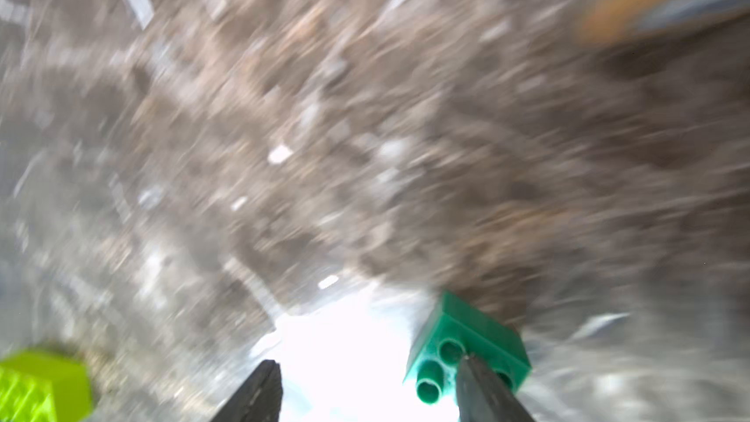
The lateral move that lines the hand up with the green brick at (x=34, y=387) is 7.8 inches to the left.
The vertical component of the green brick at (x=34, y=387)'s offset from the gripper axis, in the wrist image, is 3.1 inches down.
